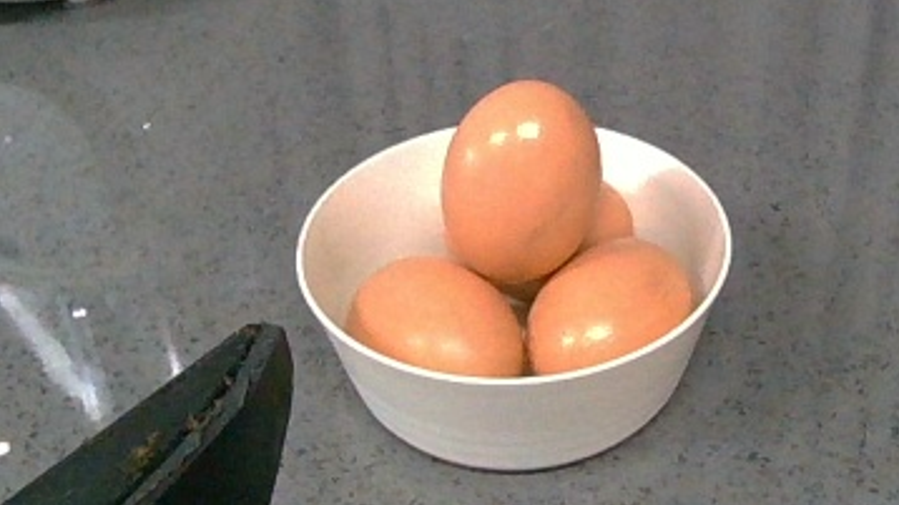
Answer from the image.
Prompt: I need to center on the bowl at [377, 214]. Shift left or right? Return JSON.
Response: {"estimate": "left"}

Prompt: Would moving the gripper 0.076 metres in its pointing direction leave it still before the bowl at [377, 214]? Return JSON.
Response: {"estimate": true}

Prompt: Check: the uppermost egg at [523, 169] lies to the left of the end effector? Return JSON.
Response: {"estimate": true}

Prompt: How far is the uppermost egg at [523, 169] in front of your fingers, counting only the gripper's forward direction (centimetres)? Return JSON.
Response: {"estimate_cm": 14.7}

